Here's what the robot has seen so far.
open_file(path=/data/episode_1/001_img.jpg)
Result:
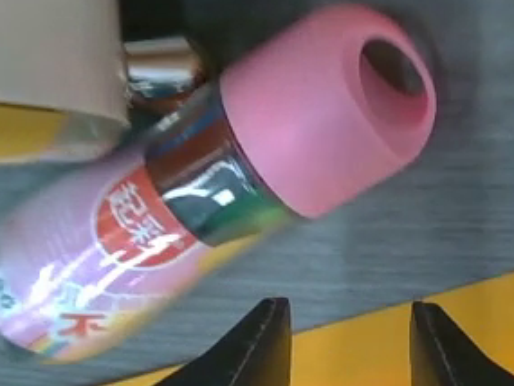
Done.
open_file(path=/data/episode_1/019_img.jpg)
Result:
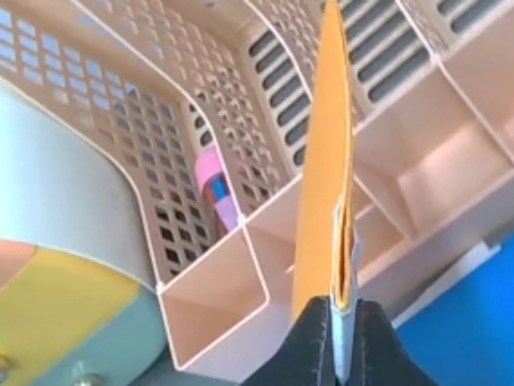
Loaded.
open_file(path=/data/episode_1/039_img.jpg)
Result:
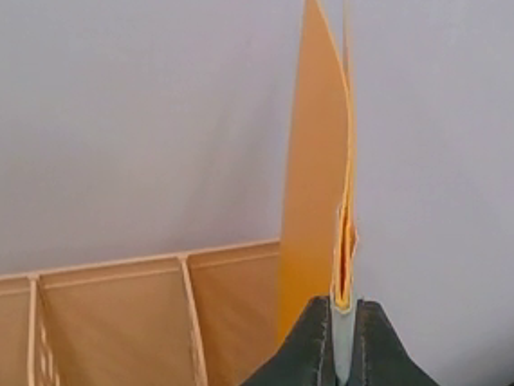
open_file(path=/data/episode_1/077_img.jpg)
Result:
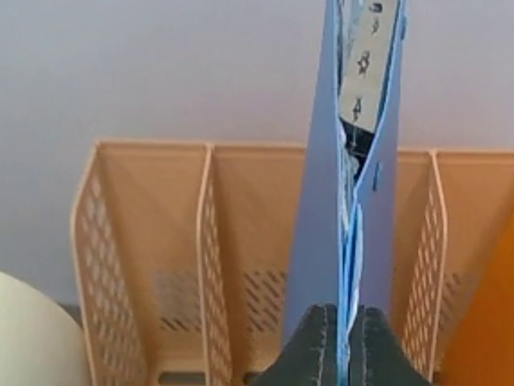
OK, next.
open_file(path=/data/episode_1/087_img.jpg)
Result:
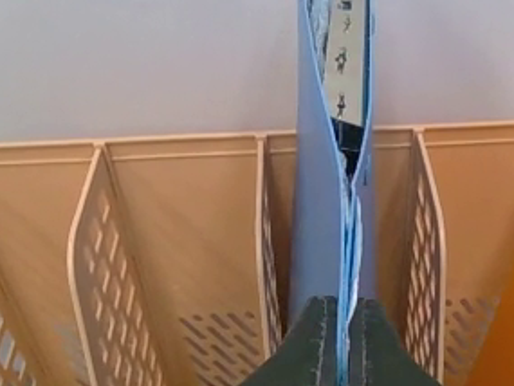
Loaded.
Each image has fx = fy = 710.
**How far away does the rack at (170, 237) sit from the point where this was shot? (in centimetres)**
40.2

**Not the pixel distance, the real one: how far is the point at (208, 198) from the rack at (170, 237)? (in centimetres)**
3.5

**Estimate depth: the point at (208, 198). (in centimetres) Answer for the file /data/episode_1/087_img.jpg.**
38.5

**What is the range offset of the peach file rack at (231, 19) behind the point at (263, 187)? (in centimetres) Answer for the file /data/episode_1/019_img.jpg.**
9.9

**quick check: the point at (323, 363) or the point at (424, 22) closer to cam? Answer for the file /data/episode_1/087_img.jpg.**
point at (323, 363)

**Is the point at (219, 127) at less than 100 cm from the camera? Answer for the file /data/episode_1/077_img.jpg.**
yes

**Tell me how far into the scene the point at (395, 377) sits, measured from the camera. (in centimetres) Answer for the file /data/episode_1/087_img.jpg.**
9.7

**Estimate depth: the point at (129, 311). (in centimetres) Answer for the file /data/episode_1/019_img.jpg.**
50.4

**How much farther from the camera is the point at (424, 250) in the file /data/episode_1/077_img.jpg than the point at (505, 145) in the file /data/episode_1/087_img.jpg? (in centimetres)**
17.2

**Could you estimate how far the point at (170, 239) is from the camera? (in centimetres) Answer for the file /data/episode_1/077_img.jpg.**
58.2

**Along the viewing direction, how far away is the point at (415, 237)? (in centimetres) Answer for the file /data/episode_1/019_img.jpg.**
43.1

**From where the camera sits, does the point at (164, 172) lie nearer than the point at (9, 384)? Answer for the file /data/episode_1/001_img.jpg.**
yes

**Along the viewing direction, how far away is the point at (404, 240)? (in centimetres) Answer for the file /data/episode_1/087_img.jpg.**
39.2

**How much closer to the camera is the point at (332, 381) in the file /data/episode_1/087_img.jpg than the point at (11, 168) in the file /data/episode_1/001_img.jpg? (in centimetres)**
15.3

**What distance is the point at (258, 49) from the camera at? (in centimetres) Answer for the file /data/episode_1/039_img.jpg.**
40.1

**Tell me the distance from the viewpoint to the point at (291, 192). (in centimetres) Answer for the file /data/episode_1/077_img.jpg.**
53.7

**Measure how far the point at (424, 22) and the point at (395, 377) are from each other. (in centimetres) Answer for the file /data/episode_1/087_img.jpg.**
28.9

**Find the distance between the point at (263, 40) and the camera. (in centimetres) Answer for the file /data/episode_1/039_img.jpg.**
39.7

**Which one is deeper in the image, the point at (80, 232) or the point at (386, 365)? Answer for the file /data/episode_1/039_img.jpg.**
point at (80, 232)

